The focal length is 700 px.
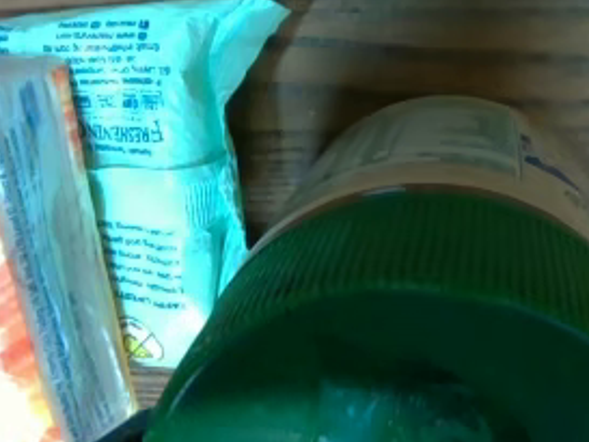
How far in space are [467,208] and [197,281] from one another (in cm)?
7.3

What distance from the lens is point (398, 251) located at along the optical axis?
0.244ft

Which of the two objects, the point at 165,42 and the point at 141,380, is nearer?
the point at 165,42

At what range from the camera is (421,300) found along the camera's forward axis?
69 mm

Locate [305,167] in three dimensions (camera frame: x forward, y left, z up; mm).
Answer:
(157, -3, 12)

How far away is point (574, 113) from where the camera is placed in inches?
5.37

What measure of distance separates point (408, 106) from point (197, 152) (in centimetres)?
4.1

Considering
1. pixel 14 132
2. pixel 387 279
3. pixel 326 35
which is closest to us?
pixel 387 279

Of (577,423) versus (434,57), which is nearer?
(577,423)

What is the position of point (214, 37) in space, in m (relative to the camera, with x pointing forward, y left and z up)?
(0.130, 0.014, 0.033)

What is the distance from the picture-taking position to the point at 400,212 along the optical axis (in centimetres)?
8.2

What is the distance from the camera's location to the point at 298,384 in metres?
0.076

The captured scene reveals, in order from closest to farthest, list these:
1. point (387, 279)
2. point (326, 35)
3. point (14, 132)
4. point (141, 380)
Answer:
point (387, 279) → point (14, 132) → point (326, 35) → point (141, 380)

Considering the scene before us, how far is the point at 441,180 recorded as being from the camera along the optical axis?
0.089 metres

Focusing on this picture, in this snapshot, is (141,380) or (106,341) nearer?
(106,341)

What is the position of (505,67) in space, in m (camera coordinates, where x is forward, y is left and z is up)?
(0.137, -0.043, 0.031)

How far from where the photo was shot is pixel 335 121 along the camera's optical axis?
150 millimetres

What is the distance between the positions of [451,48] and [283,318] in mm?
86

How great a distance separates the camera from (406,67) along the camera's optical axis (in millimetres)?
142

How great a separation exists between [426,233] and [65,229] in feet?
0.259

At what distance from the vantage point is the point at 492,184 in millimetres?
90

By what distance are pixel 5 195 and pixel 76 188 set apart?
0.055ft
